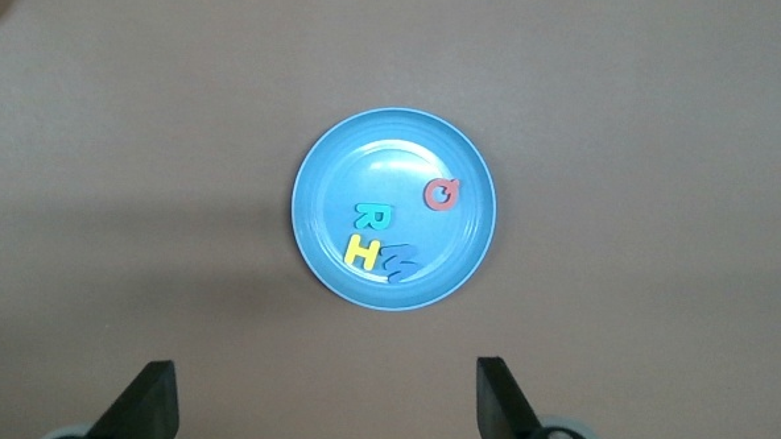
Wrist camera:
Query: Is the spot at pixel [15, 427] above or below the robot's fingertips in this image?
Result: below
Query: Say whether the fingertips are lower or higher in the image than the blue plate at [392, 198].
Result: lower
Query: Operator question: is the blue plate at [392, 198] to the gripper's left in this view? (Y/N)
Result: N
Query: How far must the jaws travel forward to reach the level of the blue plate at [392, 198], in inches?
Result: 13.7 inches
